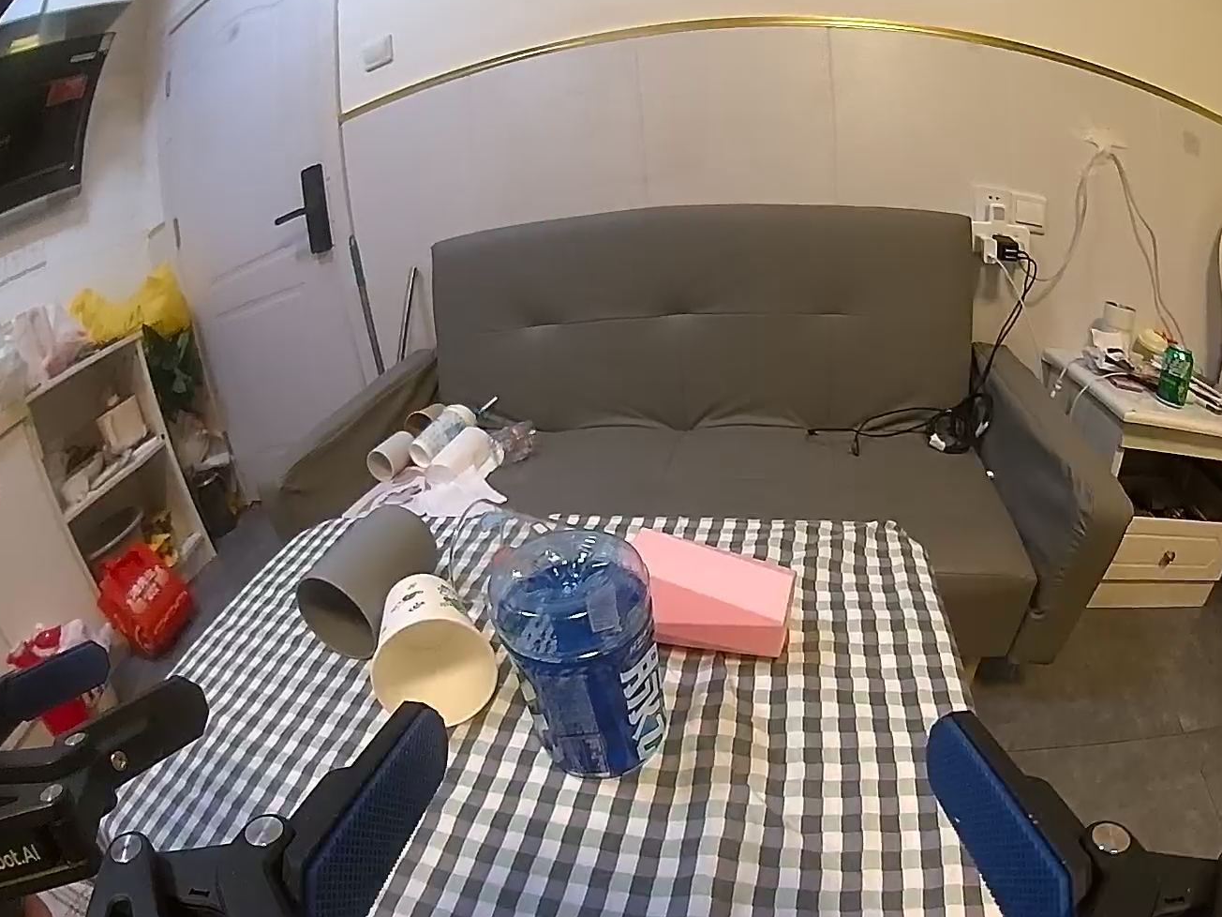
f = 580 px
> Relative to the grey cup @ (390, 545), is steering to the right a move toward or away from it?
Away from
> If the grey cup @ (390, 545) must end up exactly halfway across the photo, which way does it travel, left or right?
Right
